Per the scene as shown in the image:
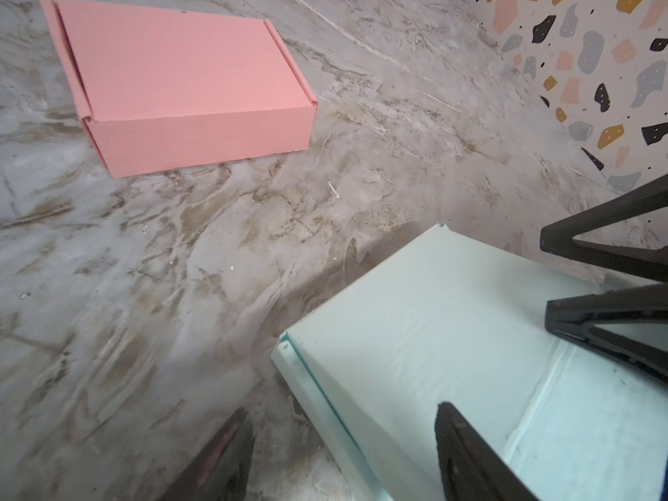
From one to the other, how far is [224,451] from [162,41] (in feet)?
0.813

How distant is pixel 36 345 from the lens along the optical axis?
146 mm

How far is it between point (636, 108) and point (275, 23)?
1.912 ft

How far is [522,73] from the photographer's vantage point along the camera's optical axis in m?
0.584

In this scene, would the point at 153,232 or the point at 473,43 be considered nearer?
the point at 153,232

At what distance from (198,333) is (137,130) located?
122 mm

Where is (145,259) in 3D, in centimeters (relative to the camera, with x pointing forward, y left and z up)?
(18.1, 11.8, -0.5)

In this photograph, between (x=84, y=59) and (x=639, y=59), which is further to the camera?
(x=639, y=59)

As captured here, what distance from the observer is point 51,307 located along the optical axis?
15.5cm

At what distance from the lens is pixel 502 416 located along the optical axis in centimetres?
10.3

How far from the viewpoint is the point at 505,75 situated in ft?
1.632

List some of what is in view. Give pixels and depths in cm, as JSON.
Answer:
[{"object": "box", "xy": [447, 347], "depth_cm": 12.8}]

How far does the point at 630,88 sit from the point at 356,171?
1.766ft

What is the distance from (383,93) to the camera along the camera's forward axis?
1.141ft

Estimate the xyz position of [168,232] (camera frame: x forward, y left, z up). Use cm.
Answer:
(19.2, 11.0, 1.0)

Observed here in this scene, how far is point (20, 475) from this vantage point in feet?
0.409

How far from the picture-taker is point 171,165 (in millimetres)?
210

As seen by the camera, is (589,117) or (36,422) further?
(589,117)
